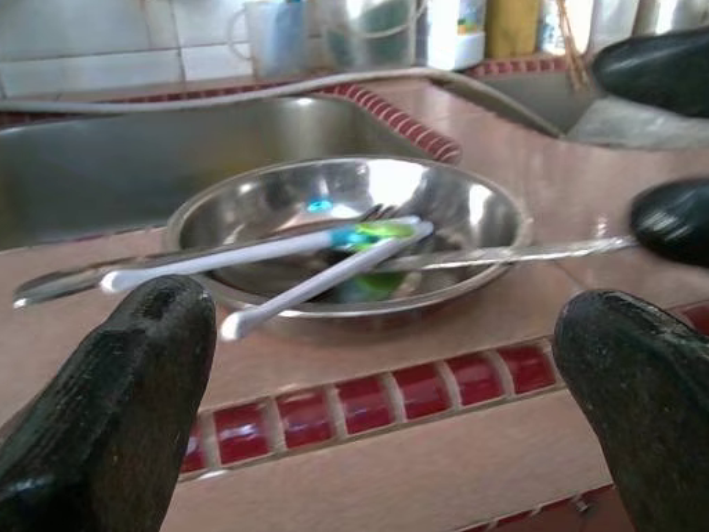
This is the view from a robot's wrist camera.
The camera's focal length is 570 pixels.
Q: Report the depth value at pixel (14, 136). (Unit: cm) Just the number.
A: 53.5
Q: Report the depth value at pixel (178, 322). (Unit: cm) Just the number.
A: 8.5
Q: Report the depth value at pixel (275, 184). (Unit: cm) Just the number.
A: 28.5
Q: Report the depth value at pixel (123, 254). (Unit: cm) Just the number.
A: 27.2
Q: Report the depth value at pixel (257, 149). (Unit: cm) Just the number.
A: 61.5
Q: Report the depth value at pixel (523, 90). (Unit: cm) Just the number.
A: 68.0
